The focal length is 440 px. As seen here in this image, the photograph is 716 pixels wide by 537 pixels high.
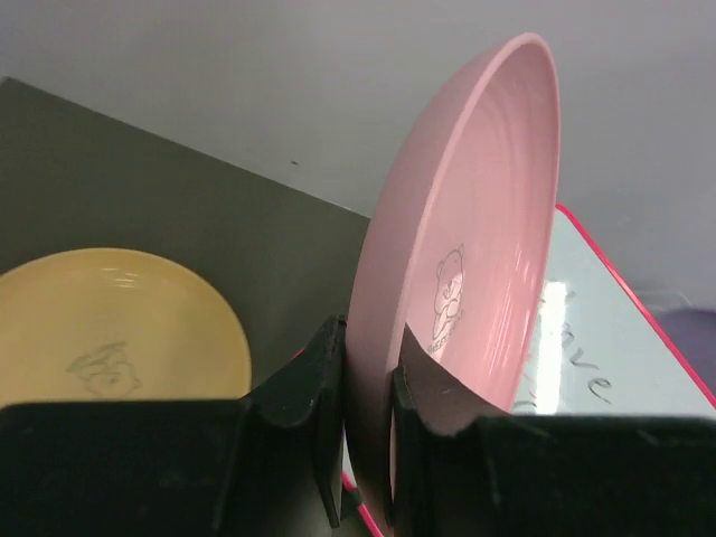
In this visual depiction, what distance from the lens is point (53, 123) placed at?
41.9 centimetres

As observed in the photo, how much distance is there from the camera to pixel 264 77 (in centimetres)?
42.6

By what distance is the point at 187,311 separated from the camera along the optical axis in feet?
1.208

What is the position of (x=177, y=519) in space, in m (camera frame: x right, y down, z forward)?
(-0.013, 0.017, 0.029)

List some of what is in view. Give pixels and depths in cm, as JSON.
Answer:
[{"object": "pink plate", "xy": [470, 224], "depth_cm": 20.1}]

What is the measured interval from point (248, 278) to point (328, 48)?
23.1 cm

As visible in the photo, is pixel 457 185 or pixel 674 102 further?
pixel 674 102

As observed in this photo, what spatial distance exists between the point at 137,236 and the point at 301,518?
1.302 ft

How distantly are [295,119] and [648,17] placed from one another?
0.337 m

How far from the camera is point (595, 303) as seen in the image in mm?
382

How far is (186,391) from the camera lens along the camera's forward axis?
1.112ft

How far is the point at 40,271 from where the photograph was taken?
0.317 m

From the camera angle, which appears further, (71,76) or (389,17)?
(71,76)

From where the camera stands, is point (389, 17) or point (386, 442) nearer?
point (386, 442)

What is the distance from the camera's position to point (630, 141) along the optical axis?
483 millimetres

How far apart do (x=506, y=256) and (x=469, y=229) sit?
0.052 m

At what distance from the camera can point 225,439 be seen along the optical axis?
3.4 centimetres

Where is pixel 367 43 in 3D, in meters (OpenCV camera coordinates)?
(0.003, -0.207, 0.398)
